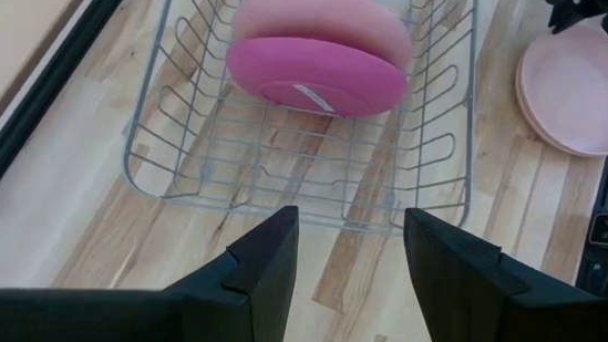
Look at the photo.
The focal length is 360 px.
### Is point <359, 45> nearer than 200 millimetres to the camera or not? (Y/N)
N

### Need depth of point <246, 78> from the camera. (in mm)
about 350 millimetres

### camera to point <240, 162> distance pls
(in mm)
about 468 millimetres

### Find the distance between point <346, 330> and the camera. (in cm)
about 43.4 centimetres

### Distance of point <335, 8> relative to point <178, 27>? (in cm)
about 27.5 centimetres

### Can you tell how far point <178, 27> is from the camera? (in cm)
about 49.5 centimetres

